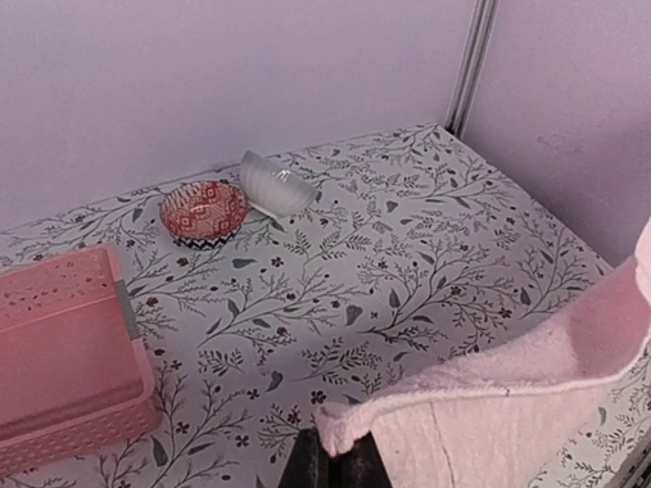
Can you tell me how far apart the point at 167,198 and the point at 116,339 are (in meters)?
0.203

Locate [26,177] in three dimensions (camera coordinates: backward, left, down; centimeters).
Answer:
(-53.4, 43.9, -9.2)

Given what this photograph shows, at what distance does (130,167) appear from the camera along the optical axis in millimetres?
624

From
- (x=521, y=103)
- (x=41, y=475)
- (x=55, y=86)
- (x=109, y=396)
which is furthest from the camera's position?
(x=521, y=103)

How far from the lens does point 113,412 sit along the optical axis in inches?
12.95

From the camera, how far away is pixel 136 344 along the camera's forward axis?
0.374m

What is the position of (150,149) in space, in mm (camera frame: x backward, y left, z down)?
(-624, 268, -143)

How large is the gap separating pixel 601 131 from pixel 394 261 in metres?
0.443

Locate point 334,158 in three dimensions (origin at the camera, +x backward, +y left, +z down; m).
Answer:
(-0.768, -0.016, -0.152)

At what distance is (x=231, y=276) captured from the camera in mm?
554

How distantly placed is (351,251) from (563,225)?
0.400 meters

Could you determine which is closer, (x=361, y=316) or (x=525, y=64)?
(x=361, y=316)

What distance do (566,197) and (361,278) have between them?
1.549 ft

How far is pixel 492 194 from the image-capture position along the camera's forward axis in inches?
29.31

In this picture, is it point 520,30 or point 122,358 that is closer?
point 122,358

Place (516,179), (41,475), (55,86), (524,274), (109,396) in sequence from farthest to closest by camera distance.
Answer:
(516,179)
(524,274)
(55,86)
(109,396)
(41,475)

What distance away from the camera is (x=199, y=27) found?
53.8 centimetres

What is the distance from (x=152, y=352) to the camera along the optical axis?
0.461 meters

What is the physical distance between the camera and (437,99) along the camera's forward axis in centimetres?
87.6

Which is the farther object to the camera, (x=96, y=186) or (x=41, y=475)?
(x=96, y=186)

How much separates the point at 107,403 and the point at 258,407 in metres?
0.163

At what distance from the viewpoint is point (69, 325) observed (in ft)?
1.524

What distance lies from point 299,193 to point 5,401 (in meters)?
0.454
